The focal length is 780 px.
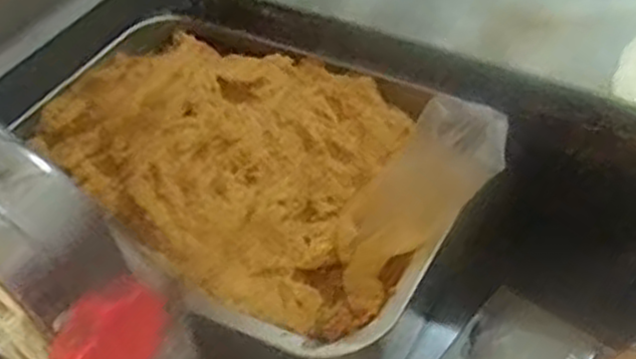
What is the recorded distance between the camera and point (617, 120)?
0.568 m

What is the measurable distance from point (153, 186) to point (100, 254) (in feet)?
0.765

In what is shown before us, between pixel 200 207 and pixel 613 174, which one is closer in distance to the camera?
pixel 200 207

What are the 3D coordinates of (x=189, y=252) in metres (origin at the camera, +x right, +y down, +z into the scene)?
(-0.080, 0.047, 0.533)

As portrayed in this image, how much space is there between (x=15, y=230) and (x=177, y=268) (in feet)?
0.746

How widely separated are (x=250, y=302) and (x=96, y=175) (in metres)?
0.168

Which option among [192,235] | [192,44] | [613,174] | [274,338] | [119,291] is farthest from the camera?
[192,44]

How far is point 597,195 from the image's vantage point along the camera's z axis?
641mm

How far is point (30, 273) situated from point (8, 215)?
0.022 meters

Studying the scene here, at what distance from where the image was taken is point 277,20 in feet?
2.254

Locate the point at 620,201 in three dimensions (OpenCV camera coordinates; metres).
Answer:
(0.257, 0.019, 0.630)

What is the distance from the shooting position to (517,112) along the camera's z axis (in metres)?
0.627

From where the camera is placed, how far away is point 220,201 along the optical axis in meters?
0.552

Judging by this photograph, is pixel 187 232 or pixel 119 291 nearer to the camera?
pixel 119 291

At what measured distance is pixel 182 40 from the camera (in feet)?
2.310

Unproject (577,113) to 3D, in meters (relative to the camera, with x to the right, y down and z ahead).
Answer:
(0.203, -0.052, 0.587)

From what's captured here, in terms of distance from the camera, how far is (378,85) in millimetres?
643

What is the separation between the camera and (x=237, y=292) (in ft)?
1.752

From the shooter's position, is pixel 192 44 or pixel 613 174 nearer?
pixel 613 174

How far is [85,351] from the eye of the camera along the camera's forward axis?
297 millimetres

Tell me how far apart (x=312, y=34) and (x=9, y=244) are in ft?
1.355

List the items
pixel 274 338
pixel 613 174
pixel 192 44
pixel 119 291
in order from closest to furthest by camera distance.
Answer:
1. pixel 119 291
2. pixel 274 338
3. pixel 613 174
4. pixel 192 44

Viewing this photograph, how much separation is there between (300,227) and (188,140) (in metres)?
0.101
